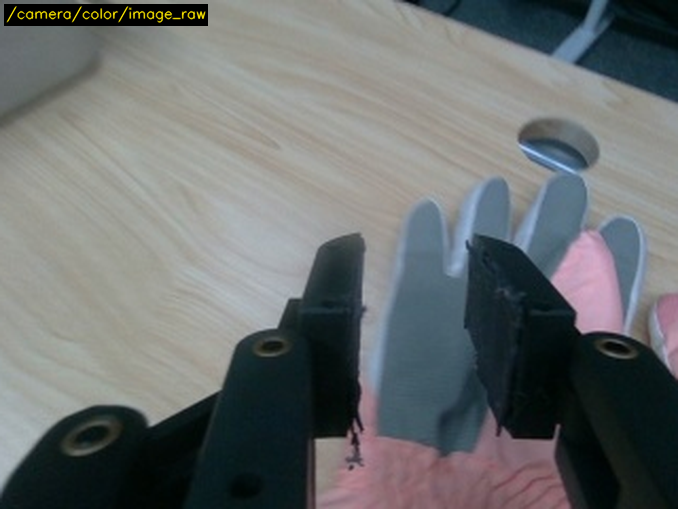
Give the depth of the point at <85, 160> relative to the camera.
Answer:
~290 millimetres.
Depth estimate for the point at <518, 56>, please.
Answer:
~333 millimetres.
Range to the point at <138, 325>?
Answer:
~225 millimetres.
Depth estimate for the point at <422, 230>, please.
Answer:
~230 millimetres.
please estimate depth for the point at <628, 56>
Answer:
~1305 millimetres.
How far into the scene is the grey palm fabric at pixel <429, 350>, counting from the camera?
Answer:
~173 millimetres.
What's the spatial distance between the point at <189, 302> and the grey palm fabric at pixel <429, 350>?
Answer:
~122 millimetres.
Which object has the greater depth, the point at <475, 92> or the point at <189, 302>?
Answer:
The point at <475, 92>.
